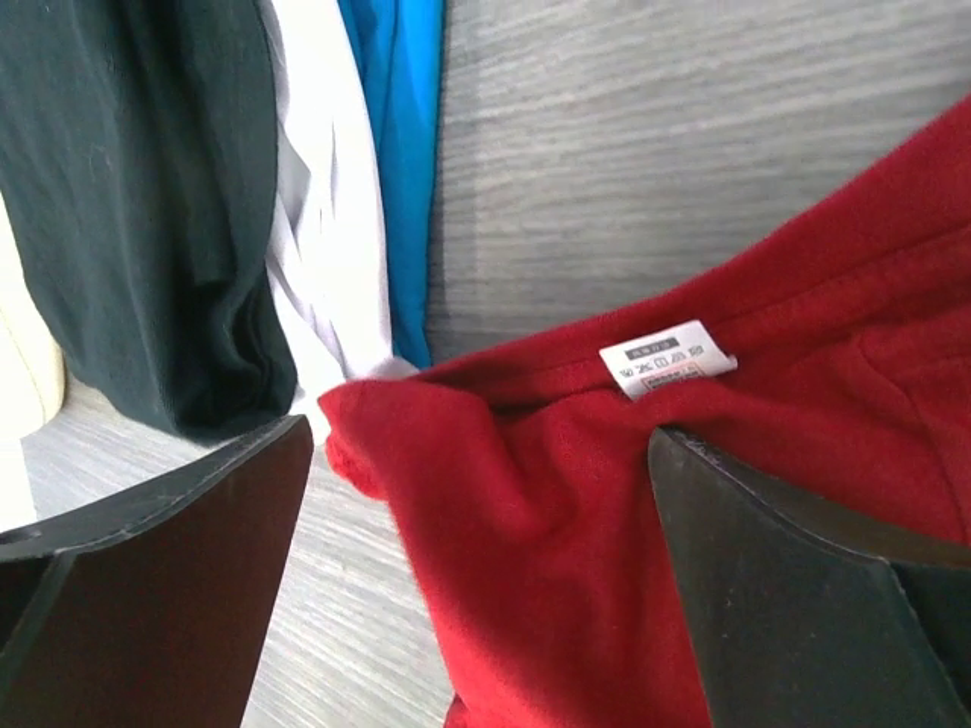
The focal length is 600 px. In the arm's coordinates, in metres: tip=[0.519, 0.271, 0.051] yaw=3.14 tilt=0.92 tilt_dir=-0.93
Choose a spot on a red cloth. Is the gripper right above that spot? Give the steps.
Red cloth: at (504, 455)
Spot straight below the gripper: (488, 430)
Gap right in the image ≈ 0.004 m
Gap up in the image ≈ -0.006 m
Image right, in the arm's axes = (cos(yaw), sin(yaw)) = (cos(3.14), sin(3.14)) = (-1.000, 0.002)
Image up, in the arm's axes = (-sin(yaw), cos(yaw)) = (-0.002, -1.000)
Move = gap right × image right + gap up × image up = 0.004 × (-1.000, 0.002) + (-0.006) × (-0.002, -1.000) = (-0.004, 0.006) m
New position = tip + move = (0.519, 0.271) + (-0.004, 0.006) = (0.515, 0.277) m
Length of the move = √((-0.004)² + 0.006²) = 0.007 m
Lined up (within 0.02 m)? 0.007 < 0.02, so yes
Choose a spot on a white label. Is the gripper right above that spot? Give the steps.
White label: at (683, 352)
Spot straight below the gripper: (488, 430)
Gap right in the image ≈ 0.044 m
Gap up in the image ≈ 0.023 m
Image right, in the arm's axes = (cos(yaw), sin(yaw)) = (cos(3.14), sin(3.14)) = (-1.000, 0.002)
Image up, in the arm's axes = (-sin(yaw), cos(yaw)) = (-0.002, -1.000)
Move = gap right × image right + gap up × image up = 0.044 × (-1.000, 0.002) + 0.023 × (-0.002, -1.000) = (-0.044, -0.023) m
New position = tip + move = (0.519, 0.271) + (-0.044, -0.023) = (0.475, 0.248) m
Length of the move = √((-0.044)² + (-0.023)²) = 0.050 m
Lined up (within 0.02 m)? 0.050 ≥ 0.02, so no
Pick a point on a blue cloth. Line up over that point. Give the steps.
Blue cloth: at (396, 34)
Spot straight below the gripper: (488, 430)
Gap right in the image ≈ -0.034 m
Gap up in the image ≈ 0.103 m
Image right, in the arm's axes = (cos(yaw), sin(yaw)) = (cos(3.14), sin(3.14)) = (-1.000, 0.002)
Image up, in the arm's axes = (-sin(yaw), cos(yaw)) = (-0.002, -1.000)
Move = gap right × image right + gap up × image up = -0.034 × (-1.000, 0.002) + 0.103 × (-0.002, -1.000) = (0.034, -0.103) m
New position = tip + move = (0.519, 0.271) + (0.034, -0.103) = (0.553, 0.168) m
Length of the move = √(0.034² + (-0.103)²) = 0.108 m
Lined up already (within 0.02 m)? 0.108 ≥ 0.02, so no
